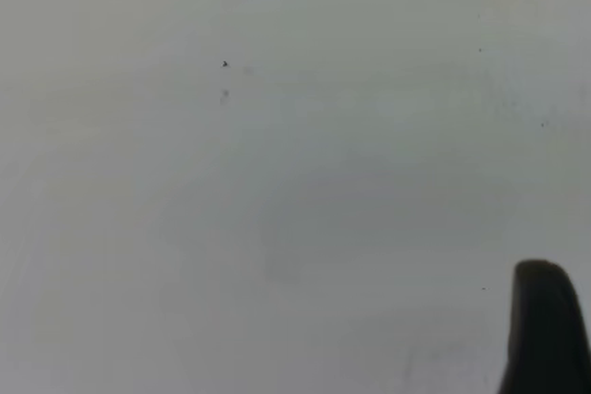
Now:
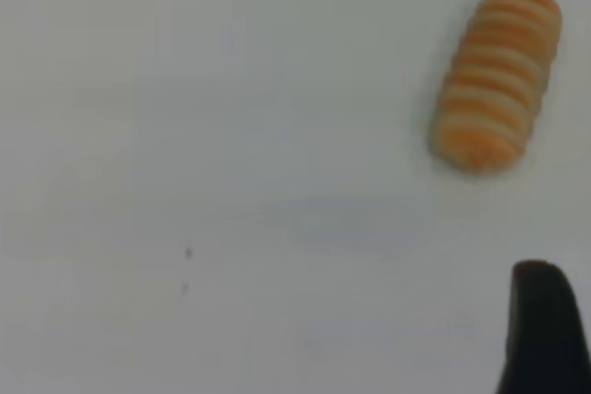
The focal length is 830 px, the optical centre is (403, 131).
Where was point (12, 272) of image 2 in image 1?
[61, 92]
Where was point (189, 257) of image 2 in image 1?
[226, 66]
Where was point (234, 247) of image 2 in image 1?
[268, 55]
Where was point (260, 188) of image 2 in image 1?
out of view
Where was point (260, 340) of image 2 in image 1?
[301, 133]
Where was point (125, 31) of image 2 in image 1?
out of view
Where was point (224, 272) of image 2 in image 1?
[261, 77]
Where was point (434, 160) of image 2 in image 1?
out of view
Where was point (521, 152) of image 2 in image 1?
out of view
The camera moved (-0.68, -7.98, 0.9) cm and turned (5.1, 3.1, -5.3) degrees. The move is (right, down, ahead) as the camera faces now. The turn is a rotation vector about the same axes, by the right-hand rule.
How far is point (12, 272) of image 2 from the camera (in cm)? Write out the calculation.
Match in image 1: (61, 92)
Lens distortion: too large to triangulate
Depth ≈ 47.5 cm
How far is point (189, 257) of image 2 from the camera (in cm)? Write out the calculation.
Match in image 1: (226, 66)
Lens distortion: small
Without the rotation = (226, 66) rotated by (-5.1, -3.1, 5.3) degrees = (183, 121)
Parallax in y = 121 - 257 = -136 px
Pixels from centre = 121 - 131 = -10 px
Depth = (focal length × move down - pixels from centre × move ahead) / parallax = (830 × (-7.98) - (-10) × 0.9) / (-136) = (-6623.4 - (-9)) / (-136) = -6614.4 / (-136) = 48.6 cm
